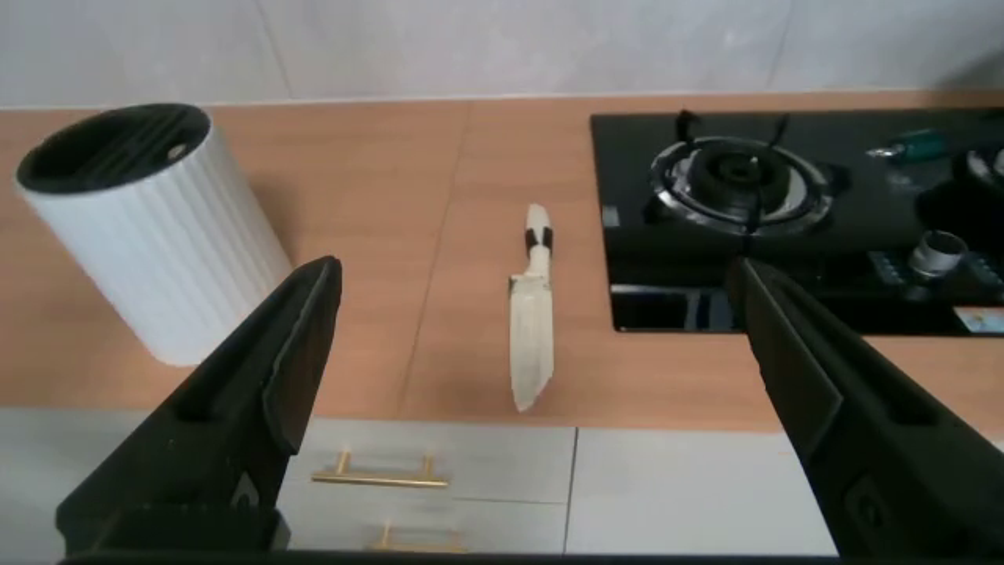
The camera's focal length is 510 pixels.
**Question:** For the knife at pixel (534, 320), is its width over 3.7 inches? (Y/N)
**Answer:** N

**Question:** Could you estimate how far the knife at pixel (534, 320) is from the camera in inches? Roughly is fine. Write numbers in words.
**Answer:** Eighteen inches

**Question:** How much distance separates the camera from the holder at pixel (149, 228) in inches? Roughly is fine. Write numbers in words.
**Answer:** Fifteen inches

